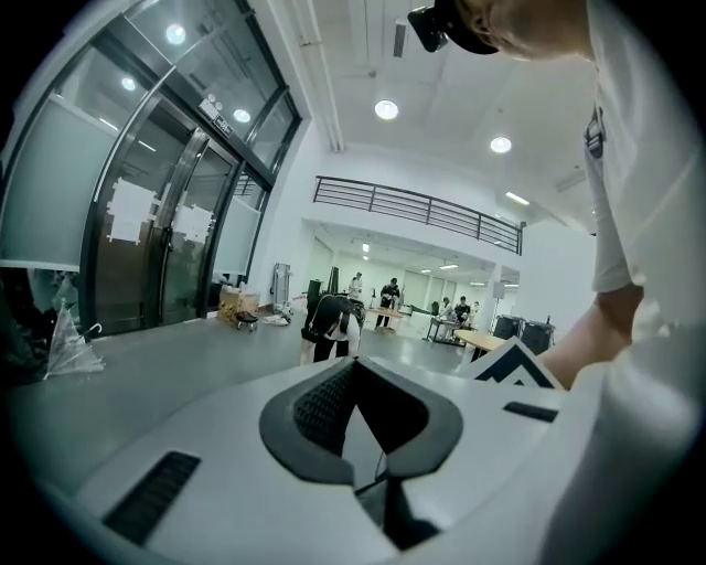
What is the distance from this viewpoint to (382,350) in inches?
109.27

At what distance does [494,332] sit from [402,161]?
500.0 cm

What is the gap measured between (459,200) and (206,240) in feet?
17.887

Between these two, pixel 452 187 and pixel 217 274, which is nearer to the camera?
pixel 217 274

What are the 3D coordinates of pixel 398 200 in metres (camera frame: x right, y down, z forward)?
(1.125, -1.981, 3.890)

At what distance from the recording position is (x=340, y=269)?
6.502 m

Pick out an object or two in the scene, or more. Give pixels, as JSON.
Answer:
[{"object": "glass doors", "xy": [166, 243]}]

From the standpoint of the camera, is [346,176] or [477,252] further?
[346,176]

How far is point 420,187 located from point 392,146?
138.1 cm

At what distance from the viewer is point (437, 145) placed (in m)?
3.244

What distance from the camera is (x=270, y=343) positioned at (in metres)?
2.032

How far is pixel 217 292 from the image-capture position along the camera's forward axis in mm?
2303

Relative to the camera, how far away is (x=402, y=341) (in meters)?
3.492

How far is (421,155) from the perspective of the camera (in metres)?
3.741

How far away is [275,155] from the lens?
2.796 meters

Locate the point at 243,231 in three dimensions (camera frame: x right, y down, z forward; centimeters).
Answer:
(-195.7, -84.3, 256.7)

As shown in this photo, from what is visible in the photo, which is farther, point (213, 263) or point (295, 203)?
point (295, 203)

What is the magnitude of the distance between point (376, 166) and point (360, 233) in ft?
6.311
